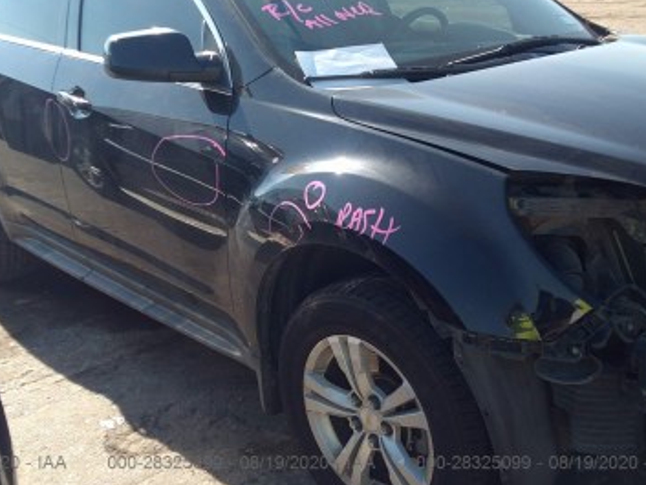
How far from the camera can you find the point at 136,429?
346cm

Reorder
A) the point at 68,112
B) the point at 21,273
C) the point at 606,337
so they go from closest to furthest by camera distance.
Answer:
the point at 606,337, the point at 68,112, the point at 21,273

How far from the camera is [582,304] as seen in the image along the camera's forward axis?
2054 mm

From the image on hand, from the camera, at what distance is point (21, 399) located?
12.4 feet

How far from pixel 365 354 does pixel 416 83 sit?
2.85 feet

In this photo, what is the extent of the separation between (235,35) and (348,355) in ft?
3.73

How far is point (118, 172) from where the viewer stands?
3366 mm

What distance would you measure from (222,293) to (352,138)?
2.74 ft

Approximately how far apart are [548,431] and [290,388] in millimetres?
910

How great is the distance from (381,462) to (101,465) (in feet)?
3.81

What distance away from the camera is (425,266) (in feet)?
7.24

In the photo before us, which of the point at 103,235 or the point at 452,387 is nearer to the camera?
the point at 452,387

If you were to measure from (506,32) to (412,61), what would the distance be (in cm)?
61

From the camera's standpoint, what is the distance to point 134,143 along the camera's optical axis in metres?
3.23

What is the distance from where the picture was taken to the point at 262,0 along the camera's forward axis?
9.82 ft

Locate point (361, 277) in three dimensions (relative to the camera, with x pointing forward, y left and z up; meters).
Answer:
(2.53, -0.11, -0.10)

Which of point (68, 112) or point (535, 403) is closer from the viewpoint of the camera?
point (535, 403)

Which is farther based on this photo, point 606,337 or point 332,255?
point 332,255

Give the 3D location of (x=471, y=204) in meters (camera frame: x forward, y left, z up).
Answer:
(2.19, -0.38, 0.10)

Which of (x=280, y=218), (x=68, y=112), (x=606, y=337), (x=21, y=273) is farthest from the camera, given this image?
(x=21, y=273)

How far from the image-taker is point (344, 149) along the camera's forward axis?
2.50 metres

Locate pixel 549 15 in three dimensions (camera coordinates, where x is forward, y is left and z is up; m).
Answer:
(3.60, -0.96, 0.96)

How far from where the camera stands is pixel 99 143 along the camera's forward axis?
11.2 ft
